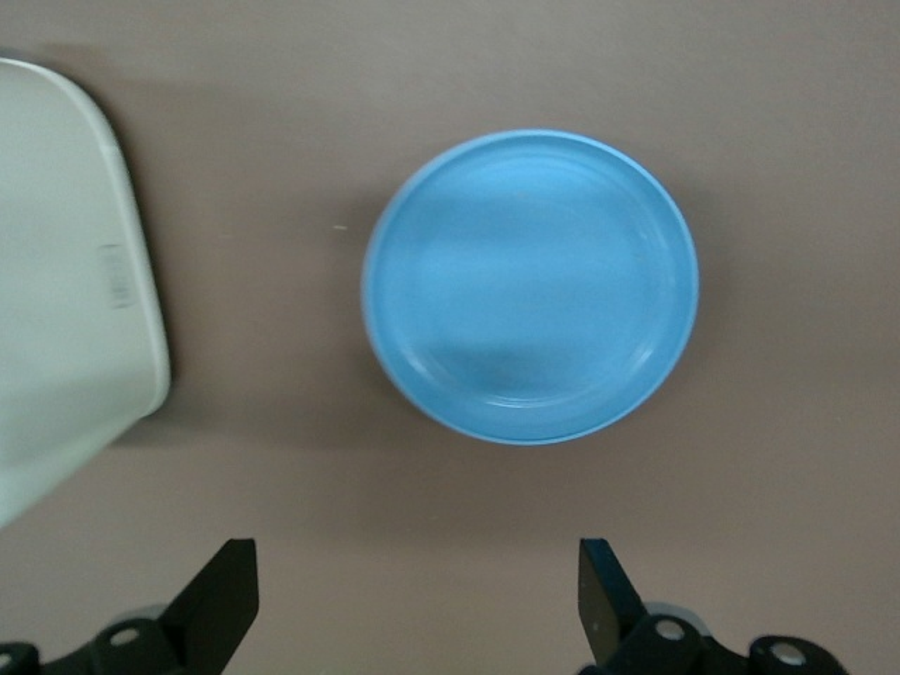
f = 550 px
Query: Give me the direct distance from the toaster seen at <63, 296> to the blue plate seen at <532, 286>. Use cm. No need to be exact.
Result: roughly 26 cm
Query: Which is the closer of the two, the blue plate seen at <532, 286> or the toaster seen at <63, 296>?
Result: It looks like the toaster is nearer.
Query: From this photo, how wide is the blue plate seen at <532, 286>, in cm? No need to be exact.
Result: Just about 20 cm.
